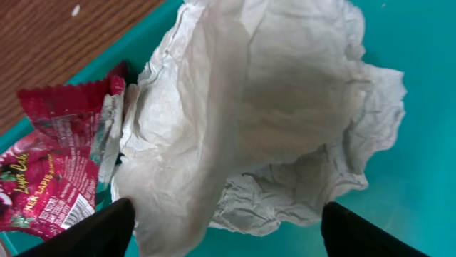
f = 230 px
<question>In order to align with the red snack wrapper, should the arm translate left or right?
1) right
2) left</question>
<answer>2</answer>
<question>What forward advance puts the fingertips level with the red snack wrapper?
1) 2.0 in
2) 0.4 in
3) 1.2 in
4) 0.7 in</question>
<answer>3</answer>
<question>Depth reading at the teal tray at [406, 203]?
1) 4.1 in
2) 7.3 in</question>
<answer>1</answer>
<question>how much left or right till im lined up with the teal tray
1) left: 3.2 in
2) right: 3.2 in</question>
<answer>2</answer>
